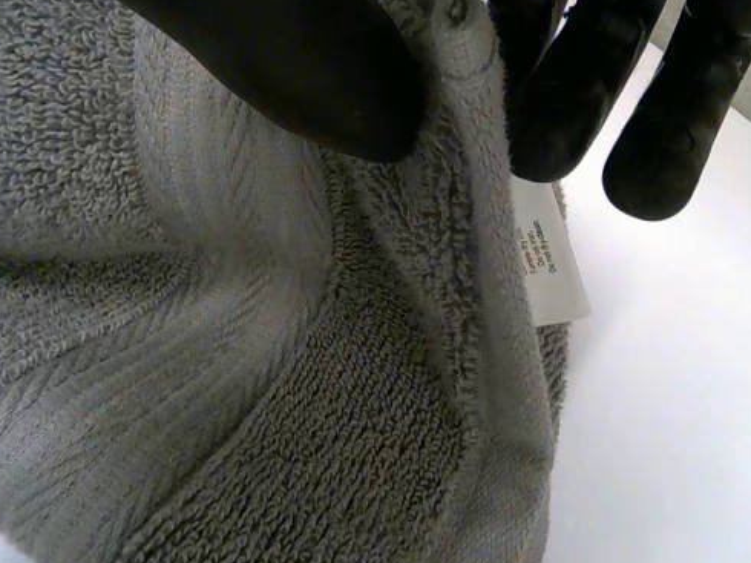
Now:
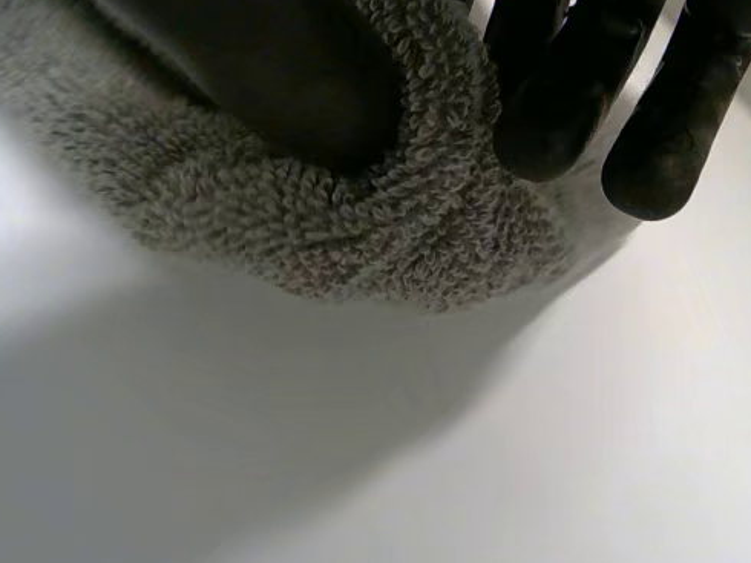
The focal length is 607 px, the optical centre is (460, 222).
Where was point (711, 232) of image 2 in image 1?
[655, 233]
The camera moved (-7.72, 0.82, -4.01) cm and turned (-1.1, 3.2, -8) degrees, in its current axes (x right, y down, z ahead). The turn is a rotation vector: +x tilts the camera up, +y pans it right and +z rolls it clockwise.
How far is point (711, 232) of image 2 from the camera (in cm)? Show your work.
In image 1: (655, 233)
Lens distortion: small
Corrected for the turn = (655, 233) rotated by (1.1, -3.2, 8) degrees = (616, 246)
Disparity in x = 616 - 711 = -95 px
Pixels from centre = 616 - 460 = 156 px
Depth = (focal length * move right - pixels from centre * move ahead) / disparity = (607 * (-7.72) - 156 * (-4.01)) / (-95) = (-4686.04 - (-625.56)) / (-95) = -4060.48 / (-95) = 42.7 cm
